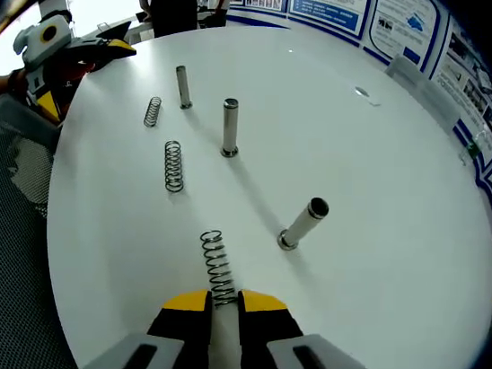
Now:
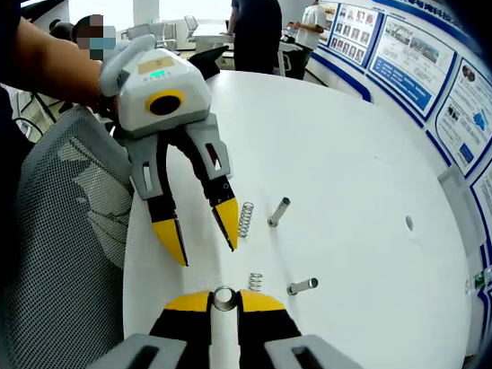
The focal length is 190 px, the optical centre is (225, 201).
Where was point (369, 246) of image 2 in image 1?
[318, 104]
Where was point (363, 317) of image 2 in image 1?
[355, 171]
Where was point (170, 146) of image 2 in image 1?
[85, 104]
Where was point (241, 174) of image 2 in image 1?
[149, 89]
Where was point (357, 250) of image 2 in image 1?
[304, 108]
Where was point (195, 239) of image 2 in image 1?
[106, 148]
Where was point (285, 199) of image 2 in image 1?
[178, 66]
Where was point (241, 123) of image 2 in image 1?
[148, 64]
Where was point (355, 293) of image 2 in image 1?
[324, 144]
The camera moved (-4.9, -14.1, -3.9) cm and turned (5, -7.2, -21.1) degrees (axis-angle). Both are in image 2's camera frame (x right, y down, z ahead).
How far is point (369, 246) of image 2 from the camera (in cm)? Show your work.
Match in image 1: (318, 104)
Lens distortion: too large to triangulate
Depth: about 26.0 cm
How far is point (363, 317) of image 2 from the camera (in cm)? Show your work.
Match in image 1: (355, 171)
Lens distortion: too large to triangulate
Depth: about 19.3 cm
